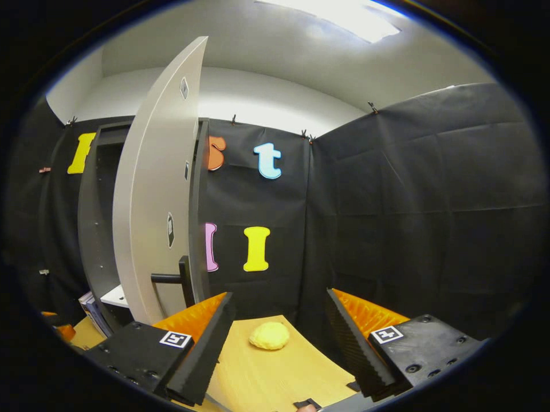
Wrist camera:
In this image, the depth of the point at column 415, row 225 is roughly 0.15 m.
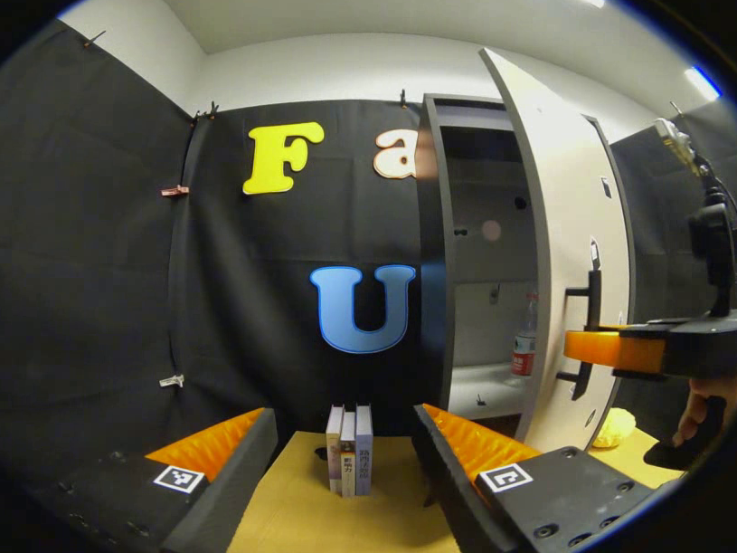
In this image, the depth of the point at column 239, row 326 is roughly 0.86 m.
